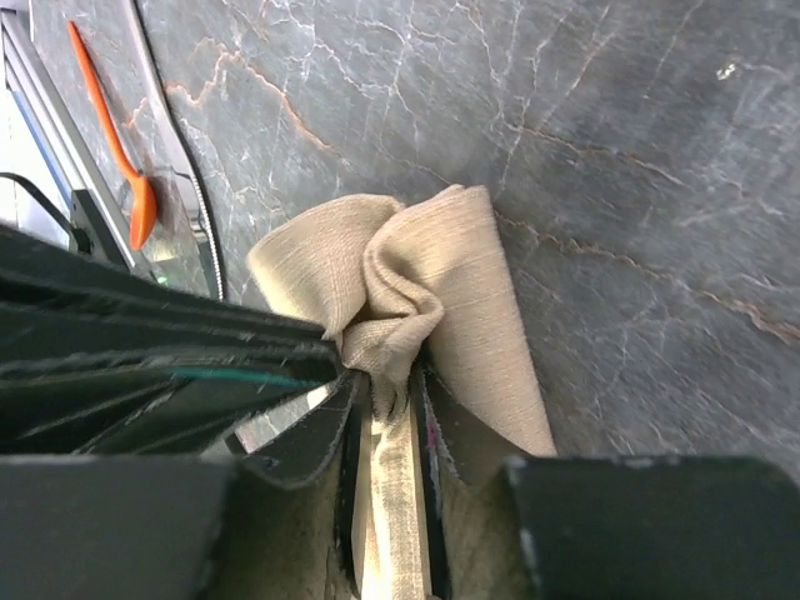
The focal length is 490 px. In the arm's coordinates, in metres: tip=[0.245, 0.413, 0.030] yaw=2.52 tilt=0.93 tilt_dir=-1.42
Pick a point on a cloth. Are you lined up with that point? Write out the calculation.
Cloth: pixel (393, 275)
Spot straight below the gripper: (391, 369)
Gap right in the image ≈ 0.013 m
Gap up in the image ≈ 0.032 m
Image right, in the arm's axes = (cos(yaw), sin(yaw)) = (cos(2.52), sin(2.52)) = (-0.813, 0.582)
Image up, in the arm's axes = (-sin(yaw), cos(yaw)) = (-0.582, -0.813)
Move = gap right · image right + gap up · image up = 0.013 · (-0.813, 0.582) + 0.032 · (-0.582, -0.813) = (-0.029, -0.018) m
New position = tip + move = (0.245, 0.413) + (-0.029, -0.018) = (0.216, 0.395) m
Length of the move = √((-0.029)² + (-0.018)²) = 0.034 m
Lined up (within 0.02 m)? 0.034 ≥ 0.02, so no
